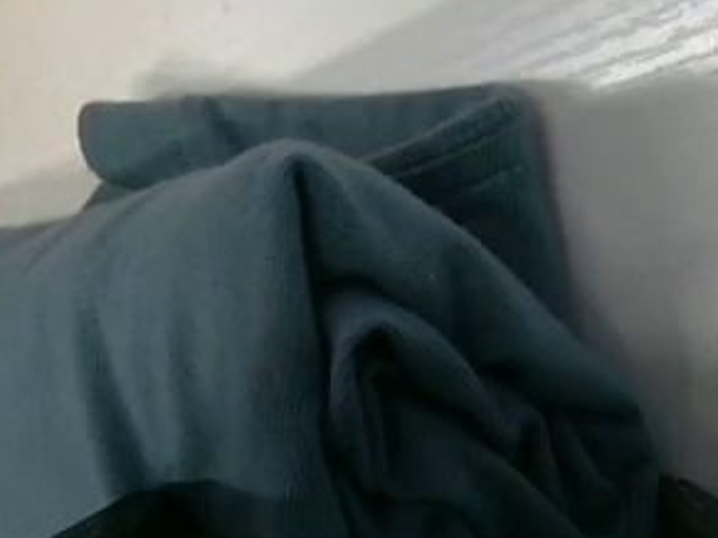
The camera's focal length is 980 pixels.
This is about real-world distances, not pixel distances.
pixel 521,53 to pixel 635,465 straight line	2.4 in
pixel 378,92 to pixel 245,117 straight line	1.2 in
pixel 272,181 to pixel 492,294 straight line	1.2 in
